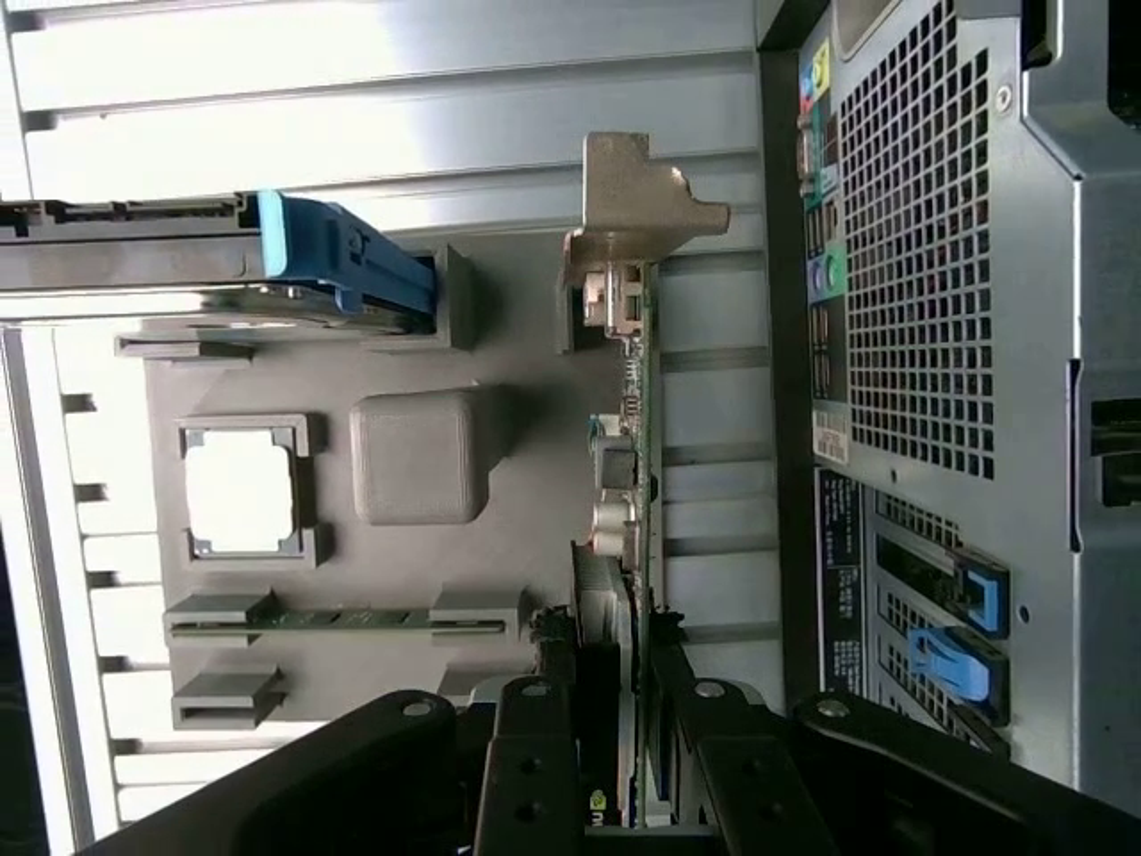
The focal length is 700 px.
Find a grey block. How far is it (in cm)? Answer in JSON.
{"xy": [425, 459], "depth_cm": 15.6}
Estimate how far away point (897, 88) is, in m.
0.191
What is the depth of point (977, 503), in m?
0.160
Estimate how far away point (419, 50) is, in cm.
28.6
